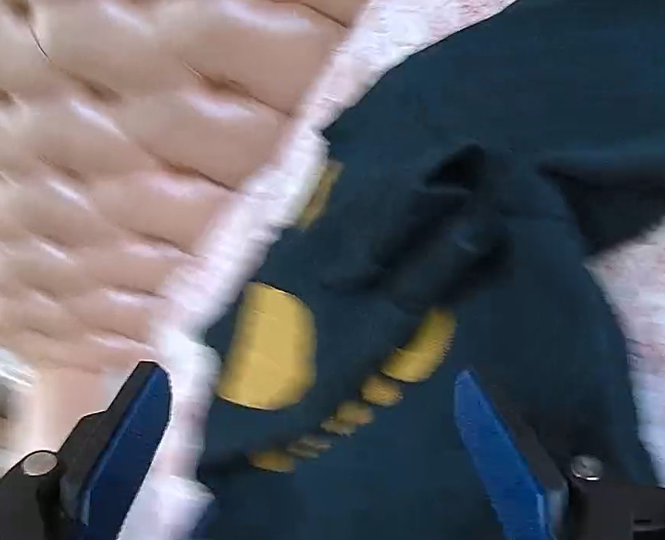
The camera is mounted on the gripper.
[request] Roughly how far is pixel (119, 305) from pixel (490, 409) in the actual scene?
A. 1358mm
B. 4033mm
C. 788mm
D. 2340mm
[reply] C.
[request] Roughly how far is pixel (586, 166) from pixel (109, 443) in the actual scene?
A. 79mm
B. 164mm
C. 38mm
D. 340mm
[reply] B.
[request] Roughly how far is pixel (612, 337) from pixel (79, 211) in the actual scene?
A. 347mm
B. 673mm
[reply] B.
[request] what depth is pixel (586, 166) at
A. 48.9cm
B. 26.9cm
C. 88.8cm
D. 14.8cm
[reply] D.
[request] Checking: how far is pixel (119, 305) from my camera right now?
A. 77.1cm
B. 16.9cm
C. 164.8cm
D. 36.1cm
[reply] A.
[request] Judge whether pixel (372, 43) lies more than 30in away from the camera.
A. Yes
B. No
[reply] B.
